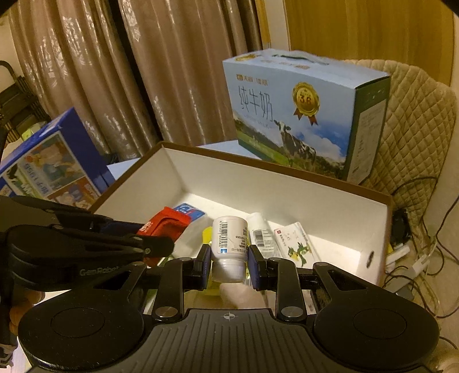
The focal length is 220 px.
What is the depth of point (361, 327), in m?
0.044
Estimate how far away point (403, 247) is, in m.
0.471
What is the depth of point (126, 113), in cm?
125.7
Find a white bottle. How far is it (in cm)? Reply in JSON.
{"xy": [229, 244], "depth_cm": 12.2}
